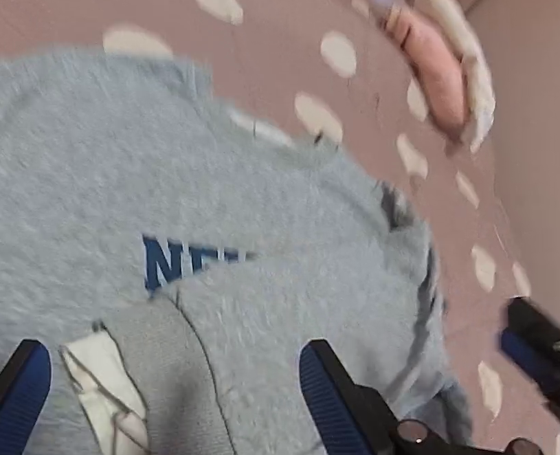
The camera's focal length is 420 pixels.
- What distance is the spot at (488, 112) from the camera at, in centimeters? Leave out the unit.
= 67.1
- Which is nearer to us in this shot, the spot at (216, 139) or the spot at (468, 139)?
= spot at (216, 139)
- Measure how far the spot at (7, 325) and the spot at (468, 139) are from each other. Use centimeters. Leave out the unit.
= 73.5
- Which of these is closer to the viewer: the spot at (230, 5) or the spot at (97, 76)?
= spot at (97, 76)
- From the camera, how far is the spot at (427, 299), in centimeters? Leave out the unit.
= 36.8
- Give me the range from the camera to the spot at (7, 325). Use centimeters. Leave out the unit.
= 14.6
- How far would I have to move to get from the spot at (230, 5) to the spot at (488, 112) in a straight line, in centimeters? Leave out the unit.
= 48.3
